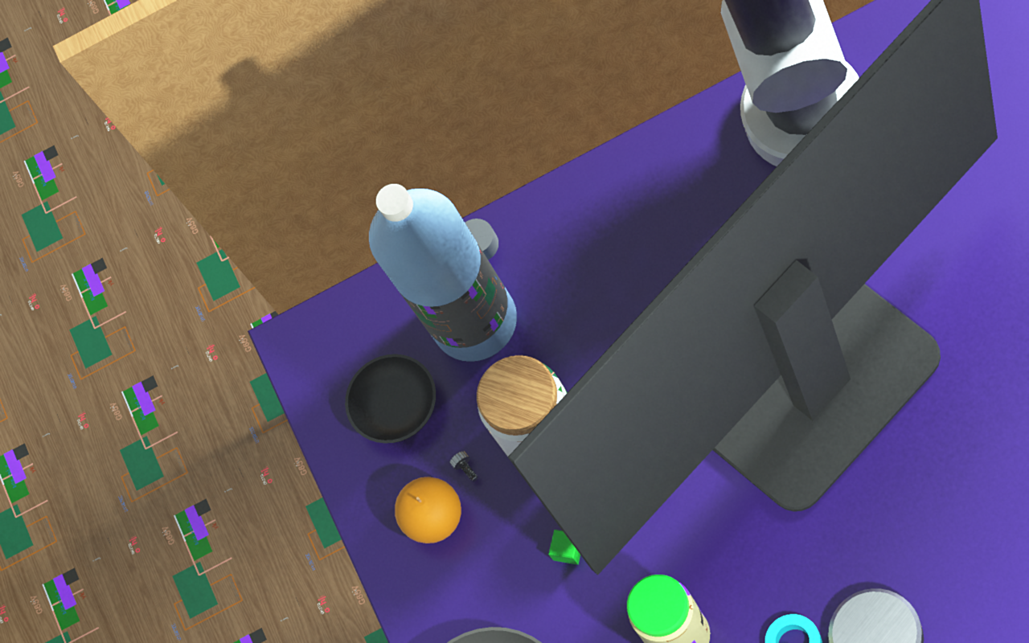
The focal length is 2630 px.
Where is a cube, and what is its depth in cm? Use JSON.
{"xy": [563, 549], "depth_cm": 251.5}
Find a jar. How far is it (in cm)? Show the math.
Pixel: (666, 612)
Opposite edges: (627, 608), (698, 608)
Apparent span = 698 - 627 = 71 px
True span: about 6.6 cm
Distance from the camera = focal length * true span / apparent span = 2630 * 6.6 / 71 = 244.5 cm
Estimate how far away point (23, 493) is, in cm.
341.3
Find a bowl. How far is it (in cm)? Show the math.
Pixel: (390, 399)
Opposite edges: (346, 398), (435, 398)
Apparent span = 435 - 346 = 89 px
True span: about 9.0 cm
Distance from the camera = focal length * true span / apparent span = 2630 * 9.0 / 89 = 266.0 cm
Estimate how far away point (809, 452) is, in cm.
251.0
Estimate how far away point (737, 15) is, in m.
2.378
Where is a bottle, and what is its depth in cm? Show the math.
Pixel: (441, 272)
Opposite edges: (402, 295), (478, 244)
Apparent span = sqrt((478 - 402)^2 + (295 - 244)^2) = 92 px
True span: about 8.5 cm
Distance from the camera = focal length * true span / apparent span = 2630 * 8.5 / 92 = 243.0 cm
